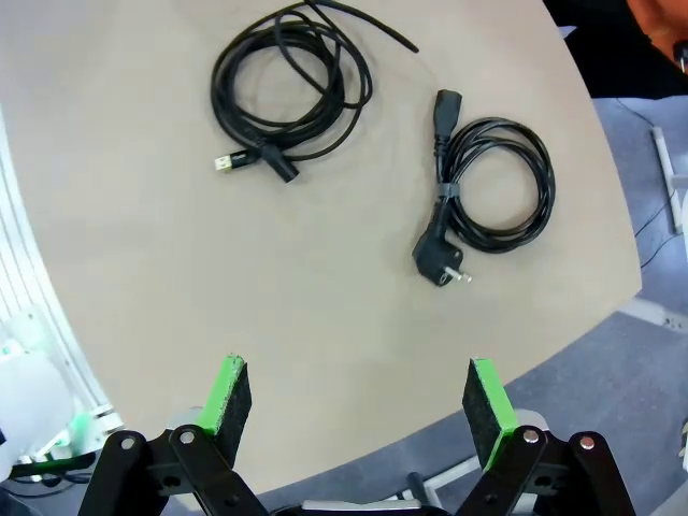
Query: Looking at this photo, is the tan worktop located at (160, 269) farther from the camera than the spot at (442, 478)?
Result: No.
Query: What's the camera's distance to the spot at (130, 393) (centimeters)? Roughly is fine.
Result: 33 centimetres.
Query: I need to know: is the spot at (212, 492) nearer the camera than the spot at (145, 235) is?
Result: Yes.
Query: How far into the scene is the spot at (22, 349), counting from the camera (centimeters)? Roughly is fine.
Result: 43 centimetres.
Query: For this image, determine the depth of the spot at (606, 324). Measure in centimeters. Roughly is fine.
Result: 138 centimetres.
Query: What's the length of the vector from the spot at (263, 99) to the spot at (606, 324) (centimeters)? Roughly is fine.
Result: 163 centimetres.
Query: How far off is the spot at (263, 99) from whoever took this picture (centimeters)? Roughly is fine.
Result: 31 centimetres.
